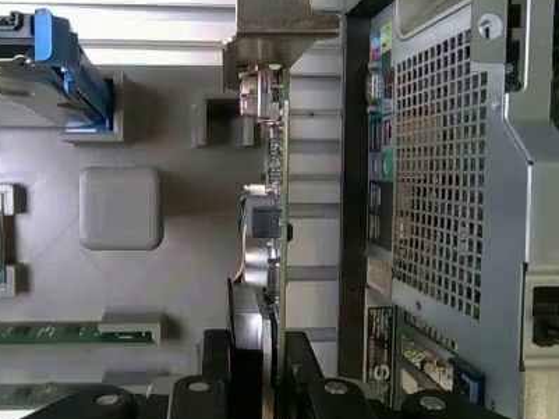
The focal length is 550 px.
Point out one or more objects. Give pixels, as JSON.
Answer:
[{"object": "silver end bracket", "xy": [276, 7]}]

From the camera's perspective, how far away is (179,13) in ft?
1.074

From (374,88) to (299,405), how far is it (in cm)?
23.3

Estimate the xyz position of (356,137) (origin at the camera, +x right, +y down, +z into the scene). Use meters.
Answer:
(0.044, -0.043, 0.331)

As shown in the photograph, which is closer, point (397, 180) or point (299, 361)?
point (299, 361)

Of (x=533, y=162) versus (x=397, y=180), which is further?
(x=397, y=180)

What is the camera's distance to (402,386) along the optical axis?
333mm

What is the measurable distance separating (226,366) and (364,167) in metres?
0.225

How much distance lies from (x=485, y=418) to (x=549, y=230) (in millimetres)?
100

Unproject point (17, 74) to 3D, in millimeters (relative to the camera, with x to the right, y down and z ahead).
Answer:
(-88, -45, 174)

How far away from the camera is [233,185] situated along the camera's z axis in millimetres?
333

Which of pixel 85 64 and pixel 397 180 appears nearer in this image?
pixel 85 64

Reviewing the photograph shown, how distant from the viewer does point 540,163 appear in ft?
0.602

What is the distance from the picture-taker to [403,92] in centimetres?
28.4

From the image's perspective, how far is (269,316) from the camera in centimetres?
14.6

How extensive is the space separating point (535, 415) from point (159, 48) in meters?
0.266

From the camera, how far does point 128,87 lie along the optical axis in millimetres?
303

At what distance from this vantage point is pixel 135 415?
0.330 feet
